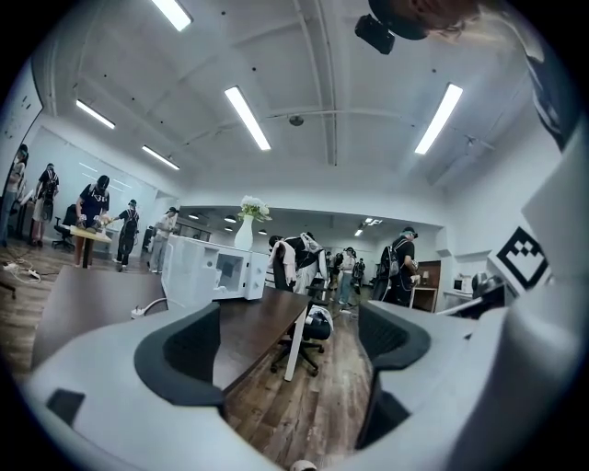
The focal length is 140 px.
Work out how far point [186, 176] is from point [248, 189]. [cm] about 328.3 centimeters
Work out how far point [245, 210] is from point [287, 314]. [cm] about 60.8 centimeters
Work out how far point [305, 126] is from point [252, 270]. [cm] about 304.0 centimeters
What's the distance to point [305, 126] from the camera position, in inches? about 95.9 inches
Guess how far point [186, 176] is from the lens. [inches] about 176.3 inches
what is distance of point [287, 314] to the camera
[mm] about 603 millimeters
